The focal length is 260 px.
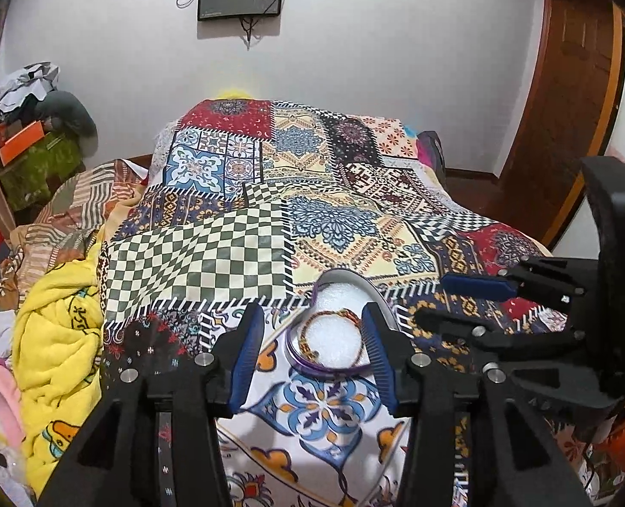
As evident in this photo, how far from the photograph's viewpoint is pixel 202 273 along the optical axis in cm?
24.8

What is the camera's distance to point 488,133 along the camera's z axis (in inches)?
61.70

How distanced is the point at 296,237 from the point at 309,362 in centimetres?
14.4

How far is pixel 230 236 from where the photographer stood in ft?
0.936

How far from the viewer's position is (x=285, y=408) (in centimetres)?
18.5

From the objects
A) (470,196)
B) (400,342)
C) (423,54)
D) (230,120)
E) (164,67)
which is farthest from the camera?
(470,196)

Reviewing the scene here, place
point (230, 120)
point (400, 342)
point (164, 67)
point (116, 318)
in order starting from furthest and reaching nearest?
point (164, 67) → point (230, 120) → point (116, 318) → point (400, 342)

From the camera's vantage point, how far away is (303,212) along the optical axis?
335 millimetres

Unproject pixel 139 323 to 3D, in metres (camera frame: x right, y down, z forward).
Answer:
(-0.177, 0.074, 0.219)

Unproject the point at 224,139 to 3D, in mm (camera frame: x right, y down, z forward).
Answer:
(-208, -266, 553)

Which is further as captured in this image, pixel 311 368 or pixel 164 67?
pixel 164 67

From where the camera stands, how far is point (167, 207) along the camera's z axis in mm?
425

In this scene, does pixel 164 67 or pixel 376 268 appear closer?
pixel 376 268

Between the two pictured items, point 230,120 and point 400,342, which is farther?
point 230,120

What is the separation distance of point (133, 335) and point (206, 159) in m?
0.414

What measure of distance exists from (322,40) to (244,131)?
932mm

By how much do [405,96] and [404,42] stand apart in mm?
362

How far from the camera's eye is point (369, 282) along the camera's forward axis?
9.68 inches

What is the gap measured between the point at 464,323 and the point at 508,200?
7.396 ft

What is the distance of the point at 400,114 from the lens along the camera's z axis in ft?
4.625

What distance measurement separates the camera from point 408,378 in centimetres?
7.4

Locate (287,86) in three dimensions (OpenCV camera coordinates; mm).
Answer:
(-137, -891, 1194)

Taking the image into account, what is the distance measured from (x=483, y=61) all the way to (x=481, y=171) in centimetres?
97.3
